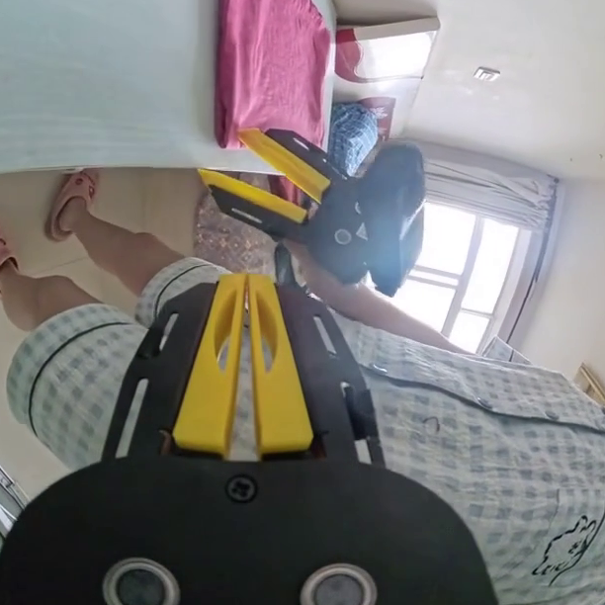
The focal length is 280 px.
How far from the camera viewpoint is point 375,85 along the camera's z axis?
1.189 metres

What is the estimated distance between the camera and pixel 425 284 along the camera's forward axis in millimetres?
4064

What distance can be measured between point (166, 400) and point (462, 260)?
4359 millimetres

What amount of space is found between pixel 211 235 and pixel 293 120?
92.5 cm

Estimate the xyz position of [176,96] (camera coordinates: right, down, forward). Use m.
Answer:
(-0.121, -0.210, 0.214)

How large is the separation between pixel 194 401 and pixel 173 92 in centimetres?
29.1

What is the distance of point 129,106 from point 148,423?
0.252 m

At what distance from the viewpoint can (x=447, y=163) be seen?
289.4cm

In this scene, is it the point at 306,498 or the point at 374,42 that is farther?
the point at 374,42

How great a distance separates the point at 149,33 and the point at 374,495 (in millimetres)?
333

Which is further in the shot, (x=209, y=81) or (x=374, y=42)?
(x=374, y=42)

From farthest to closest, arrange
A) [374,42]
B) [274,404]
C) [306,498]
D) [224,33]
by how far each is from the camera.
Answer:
[374,42] > [224,33] > [274,404] > [306,498]

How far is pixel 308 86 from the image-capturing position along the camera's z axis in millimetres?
542

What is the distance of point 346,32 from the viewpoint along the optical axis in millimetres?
711

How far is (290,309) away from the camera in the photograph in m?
0.103

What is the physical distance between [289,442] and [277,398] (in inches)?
0.50

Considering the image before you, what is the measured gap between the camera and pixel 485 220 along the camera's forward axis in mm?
3363

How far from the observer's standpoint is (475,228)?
3432 mm

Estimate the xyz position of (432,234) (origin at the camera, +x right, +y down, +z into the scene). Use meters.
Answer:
(1.859, -0.903, 3.690)

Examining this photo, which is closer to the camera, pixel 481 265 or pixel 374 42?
pixel 374 42

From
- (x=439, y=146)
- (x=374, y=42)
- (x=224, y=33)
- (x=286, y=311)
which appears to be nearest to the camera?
(x=286, y=311)

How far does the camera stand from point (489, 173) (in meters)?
2.777

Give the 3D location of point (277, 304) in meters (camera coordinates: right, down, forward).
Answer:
(-0.009, 0.001, 0.105)
